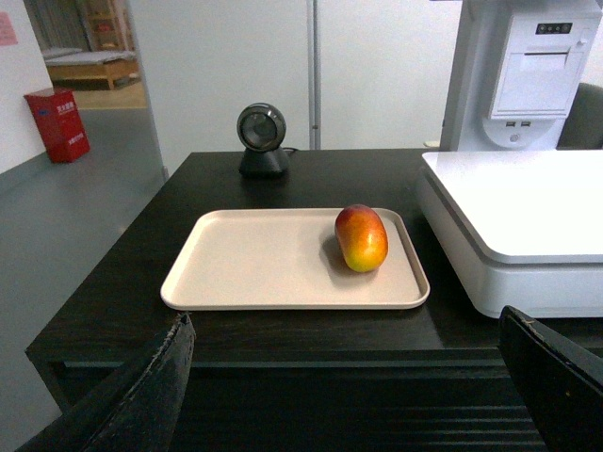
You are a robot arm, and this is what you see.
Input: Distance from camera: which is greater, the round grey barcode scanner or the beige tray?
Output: the round grey barcode scanner
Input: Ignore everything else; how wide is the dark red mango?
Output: 5.8 cm
